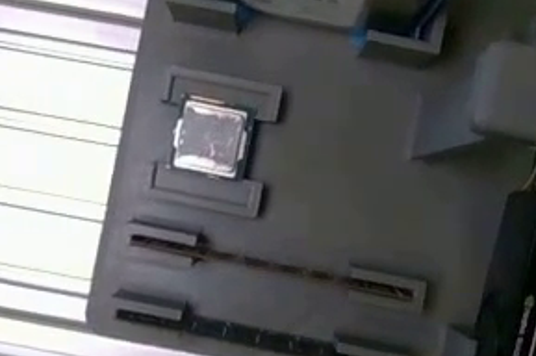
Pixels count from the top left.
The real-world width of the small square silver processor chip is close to 36 mm.
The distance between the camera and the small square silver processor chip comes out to 352 mm.
